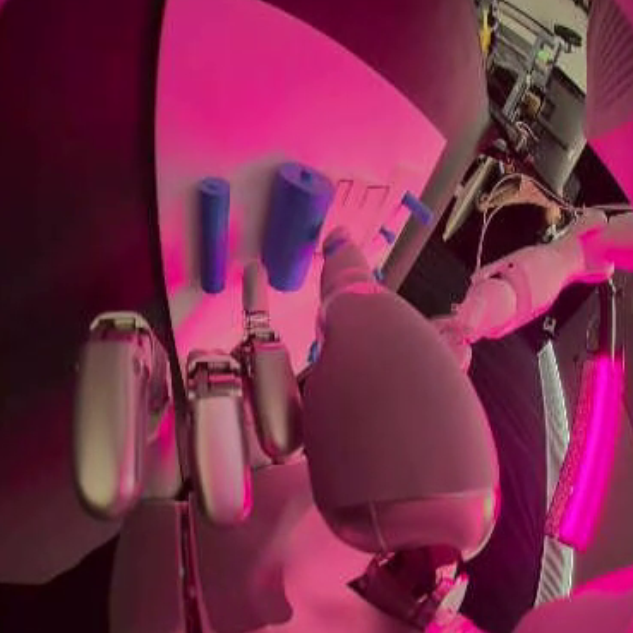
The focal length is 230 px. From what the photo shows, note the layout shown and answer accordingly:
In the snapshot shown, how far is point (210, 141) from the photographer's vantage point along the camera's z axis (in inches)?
3.35

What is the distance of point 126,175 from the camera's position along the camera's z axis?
6.7 cm

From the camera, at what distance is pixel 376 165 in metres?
0.195

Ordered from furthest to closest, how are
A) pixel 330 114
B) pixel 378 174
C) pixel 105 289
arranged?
pixel 378 174
pixel 330 114
pixel 105 289

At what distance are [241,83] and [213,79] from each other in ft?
0.043

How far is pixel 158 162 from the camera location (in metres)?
0.073

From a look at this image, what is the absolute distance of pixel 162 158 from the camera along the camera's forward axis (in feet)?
0.241

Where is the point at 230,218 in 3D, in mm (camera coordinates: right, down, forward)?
(-48, -44, 119)

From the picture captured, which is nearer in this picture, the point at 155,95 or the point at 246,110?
the point at 155,95

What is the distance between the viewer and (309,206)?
4.68 inches

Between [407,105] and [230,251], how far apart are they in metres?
0.188

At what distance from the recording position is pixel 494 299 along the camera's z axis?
1.147ft

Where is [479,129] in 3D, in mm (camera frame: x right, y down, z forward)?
(402, -369, 417)

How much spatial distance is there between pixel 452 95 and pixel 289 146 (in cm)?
26.4

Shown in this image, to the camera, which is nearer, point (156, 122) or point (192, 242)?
point (156, 122)

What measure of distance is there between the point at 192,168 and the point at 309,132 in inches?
2.83

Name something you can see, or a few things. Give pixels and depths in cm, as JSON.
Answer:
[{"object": "thick blue cylinder", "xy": [294, 225], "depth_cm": 12.6}]

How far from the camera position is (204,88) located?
0.226ft
